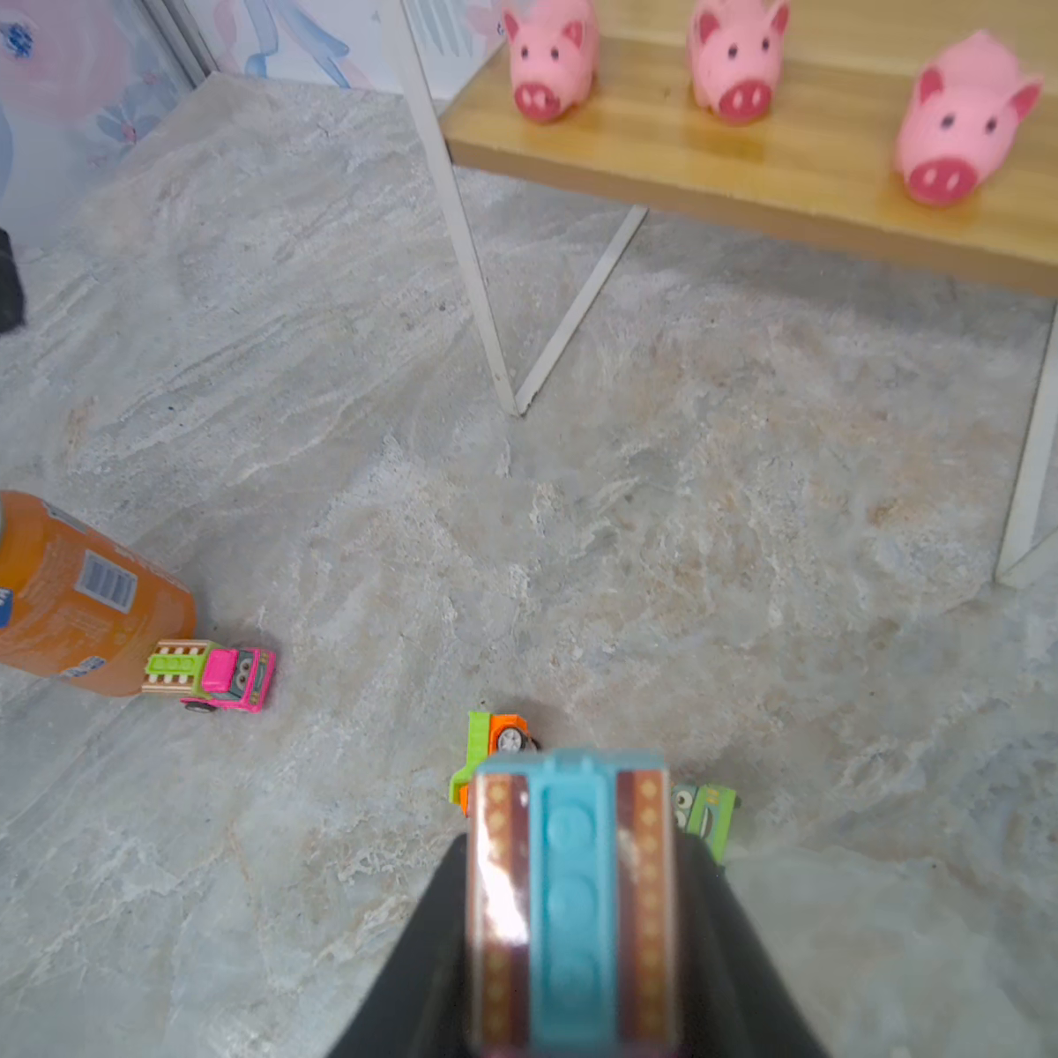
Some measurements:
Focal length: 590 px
From the image, the width of the pink pig at (971, 100) is estimated at 0.031 metres.
The estimated depth of the pink pig at (971, 100) from the camera is 0.165 metres.
